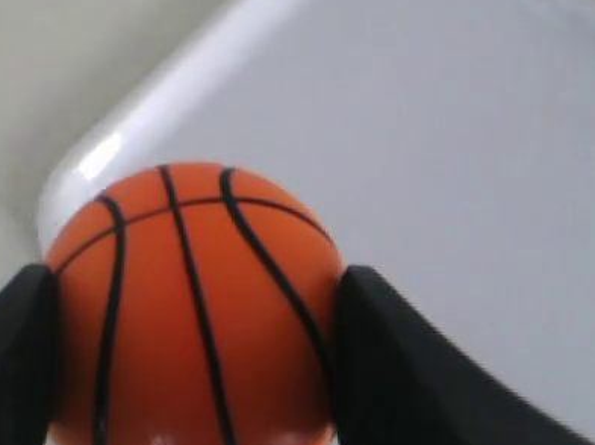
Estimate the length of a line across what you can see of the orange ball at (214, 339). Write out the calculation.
Physical size: about 3.9 cm
Edge pixels: (62, 339), (330, 339)
Apparent size = 330 - 62 = 268 px
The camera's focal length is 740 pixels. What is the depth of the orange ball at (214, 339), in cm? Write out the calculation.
Depth = focal length * physical size / apparent size = 740 * 3.9 / 268 = 10.8 cm
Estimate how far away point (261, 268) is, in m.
0.111
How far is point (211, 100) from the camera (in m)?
0.267
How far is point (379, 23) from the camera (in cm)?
27.0
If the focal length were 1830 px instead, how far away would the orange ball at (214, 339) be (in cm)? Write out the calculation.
Depth = focal length * physical size / apparent size = 1830 * 3.9 / 268 = 26.6 cm
